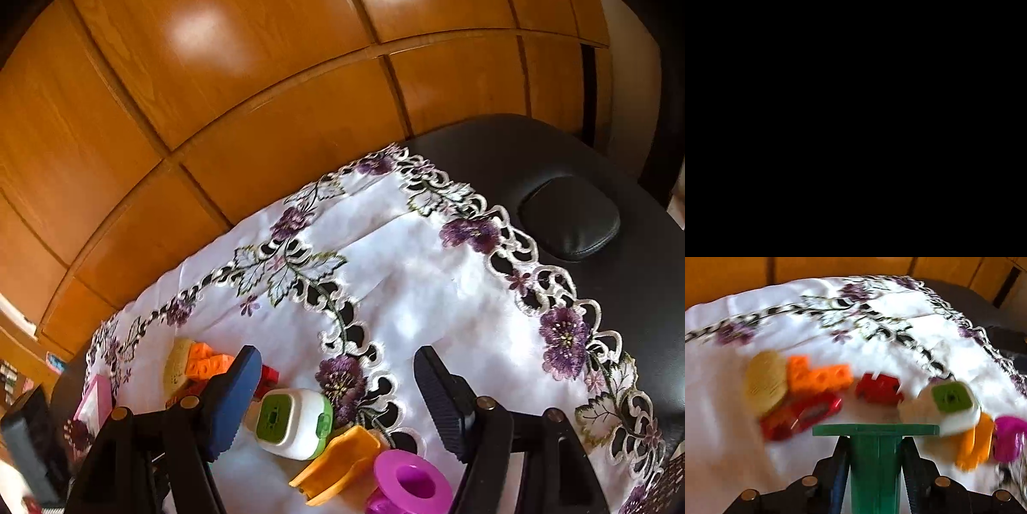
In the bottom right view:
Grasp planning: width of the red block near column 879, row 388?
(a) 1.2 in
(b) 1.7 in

a

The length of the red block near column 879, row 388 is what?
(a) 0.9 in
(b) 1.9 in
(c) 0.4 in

b

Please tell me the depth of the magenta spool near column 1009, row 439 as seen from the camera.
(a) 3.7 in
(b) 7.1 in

b

